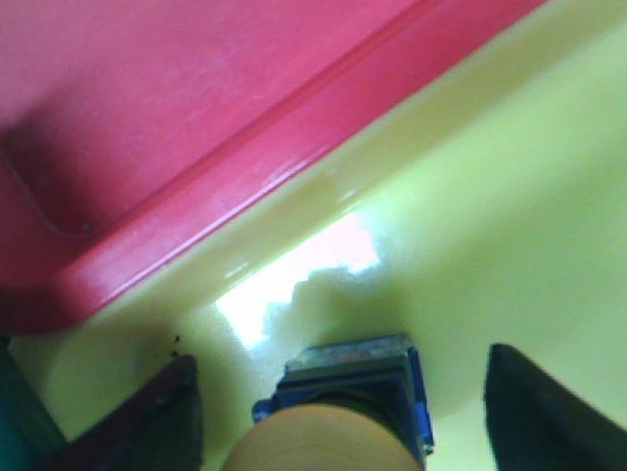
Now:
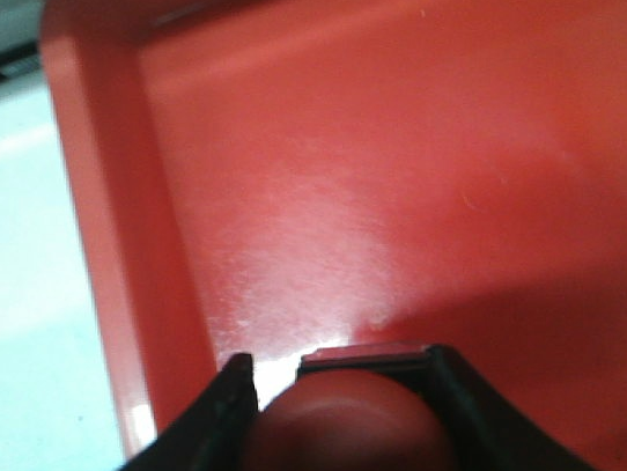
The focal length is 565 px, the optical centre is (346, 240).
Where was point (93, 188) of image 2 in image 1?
out of view
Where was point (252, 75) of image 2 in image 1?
out of view
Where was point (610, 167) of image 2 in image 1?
out of view
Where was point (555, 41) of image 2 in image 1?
out of view
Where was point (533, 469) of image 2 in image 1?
on the gripper
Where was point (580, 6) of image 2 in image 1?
out of view
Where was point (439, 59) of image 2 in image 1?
out of view
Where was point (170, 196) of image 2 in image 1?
out of view
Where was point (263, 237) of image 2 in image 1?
out of view
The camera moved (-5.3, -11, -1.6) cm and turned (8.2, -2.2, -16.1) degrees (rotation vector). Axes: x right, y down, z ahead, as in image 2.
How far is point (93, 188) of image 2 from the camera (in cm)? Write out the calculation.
In image 1: out of view, so can't triangulate
Estimated depth ≈ 18.8 cm
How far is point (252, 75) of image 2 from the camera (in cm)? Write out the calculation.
In image 1: out of view, so can't triangulate
Estimated depth ≈ 21.2 cm
